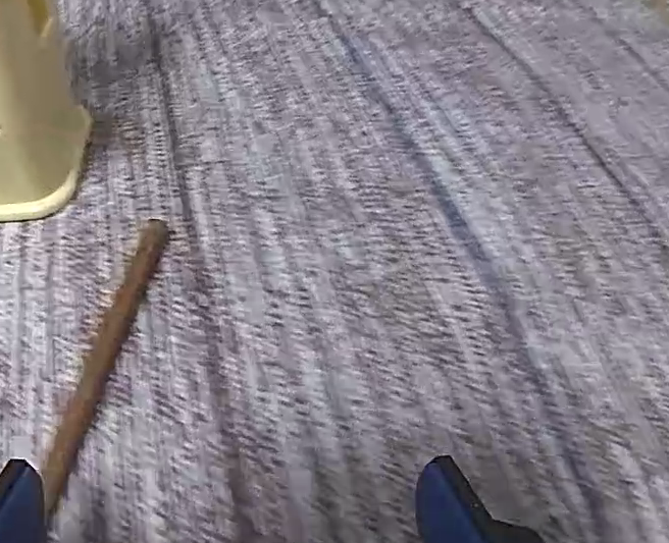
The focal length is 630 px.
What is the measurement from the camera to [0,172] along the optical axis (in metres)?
0.18

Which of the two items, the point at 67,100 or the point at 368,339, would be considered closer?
the point at 368,339

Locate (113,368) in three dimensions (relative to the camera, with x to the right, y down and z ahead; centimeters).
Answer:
(-5.8, 2.6, 15.8)

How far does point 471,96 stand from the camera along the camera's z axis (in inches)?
9.77

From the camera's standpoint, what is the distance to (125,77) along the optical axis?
0.25m

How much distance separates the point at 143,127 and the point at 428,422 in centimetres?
15.1

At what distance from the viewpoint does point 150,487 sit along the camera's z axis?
5.41 inches

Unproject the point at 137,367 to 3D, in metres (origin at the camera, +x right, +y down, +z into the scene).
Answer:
(-0.052, 0.025, 0.159)

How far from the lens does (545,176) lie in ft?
0.72

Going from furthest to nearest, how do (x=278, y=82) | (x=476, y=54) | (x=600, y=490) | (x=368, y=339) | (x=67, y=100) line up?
1. (x=476, y=54)
2. (x=278, y=82)
3. (x=67, y=100)
4. (x=368, y=339)
5. (x=600, y=490)

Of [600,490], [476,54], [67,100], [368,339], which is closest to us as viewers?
[600,490]

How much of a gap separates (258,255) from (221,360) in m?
0.04

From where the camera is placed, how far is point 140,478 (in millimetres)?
139

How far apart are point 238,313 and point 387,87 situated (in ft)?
0.42

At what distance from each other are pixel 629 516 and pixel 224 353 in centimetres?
11.6

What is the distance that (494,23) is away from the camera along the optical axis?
0.981 ft

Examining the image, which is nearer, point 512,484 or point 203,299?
point 512,484

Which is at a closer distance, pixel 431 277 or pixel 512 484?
pixel 512 484

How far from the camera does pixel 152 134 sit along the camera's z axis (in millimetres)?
223

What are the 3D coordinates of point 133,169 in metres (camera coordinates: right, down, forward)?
(-0.069, -0.036, 0.209)

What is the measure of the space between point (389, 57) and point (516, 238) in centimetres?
11.4

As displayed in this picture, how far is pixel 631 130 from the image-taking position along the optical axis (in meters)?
0.25

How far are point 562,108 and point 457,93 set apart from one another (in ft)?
0.15
